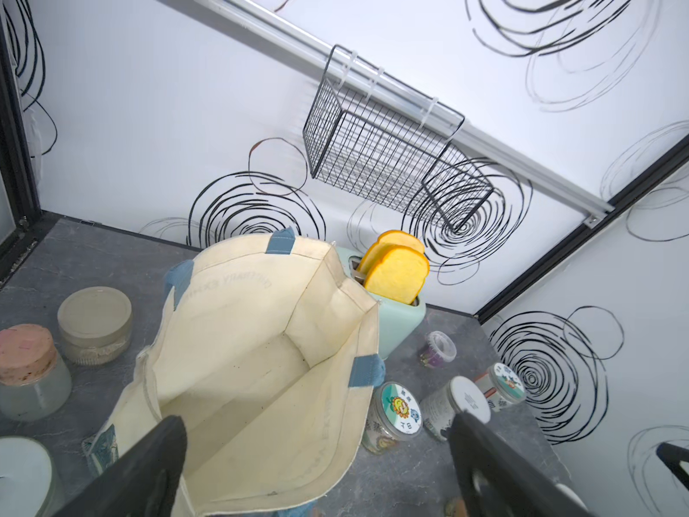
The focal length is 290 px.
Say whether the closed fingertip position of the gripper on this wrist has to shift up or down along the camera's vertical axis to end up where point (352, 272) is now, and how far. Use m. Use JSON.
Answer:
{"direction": "up", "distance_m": 0.027}

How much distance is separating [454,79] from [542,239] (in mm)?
530

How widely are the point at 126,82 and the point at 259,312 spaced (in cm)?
40.4

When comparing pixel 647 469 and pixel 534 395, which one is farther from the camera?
pixel 534 395

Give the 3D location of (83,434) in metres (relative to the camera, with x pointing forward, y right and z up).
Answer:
(0.321, -0.321, -0.203)

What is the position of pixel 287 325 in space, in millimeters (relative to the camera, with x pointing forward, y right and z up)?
(527, -108, -118)

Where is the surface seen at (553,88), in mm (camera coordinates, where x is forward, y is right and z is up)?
(559, 368, 282)

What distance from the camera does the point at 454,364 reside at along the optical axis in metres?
0.76

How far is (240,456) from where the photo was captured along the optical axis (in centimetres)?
37.1

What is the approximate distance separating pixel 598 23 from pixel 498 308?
688 millimetres

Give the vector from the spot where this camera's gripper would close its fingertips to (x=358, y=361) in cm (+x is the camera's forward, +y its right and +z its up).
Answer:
(26.8, 2.5, -6.9)

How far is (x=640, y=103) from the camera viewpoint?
0.61 m

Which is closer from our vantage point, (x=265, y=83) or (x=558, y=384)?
(x=265, y=83)

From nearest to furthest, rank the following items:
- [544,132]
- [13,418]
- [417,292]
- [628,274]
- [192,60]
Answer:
1. [13,418]
2. [192,60]
3. [417,292]
4. [544,132]
5. [628,274]

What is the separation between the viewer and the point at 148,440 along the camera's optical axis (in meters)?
0.07

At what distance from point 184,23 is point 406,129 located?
0.39 metres

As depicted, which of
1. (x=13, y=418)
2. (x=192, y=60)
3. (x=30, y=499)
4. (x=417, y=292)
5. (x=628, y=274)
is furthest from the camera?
(x=628, y=274)

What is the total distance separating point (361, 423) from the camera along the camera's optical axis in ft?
0.99

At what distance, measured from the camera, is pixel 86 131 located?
1.496ft

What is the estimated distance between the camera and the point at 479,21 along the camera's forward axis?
0.47 m

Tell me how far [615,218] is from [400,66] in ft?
2.17

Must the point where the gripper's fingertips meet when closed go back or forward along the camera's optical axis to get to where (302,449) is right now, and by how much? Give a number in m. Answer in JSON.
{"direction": "forward", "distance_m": 0.229}

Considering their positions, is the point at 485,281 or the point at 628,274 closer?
the point at 628,274

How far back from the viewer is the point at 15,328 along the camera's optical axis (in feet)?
0.87

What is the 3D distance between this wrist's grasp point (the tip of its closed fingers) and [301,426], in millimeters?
305

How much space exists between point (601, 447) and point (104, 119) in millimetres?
1190

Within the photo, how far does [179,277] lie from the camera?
277mm
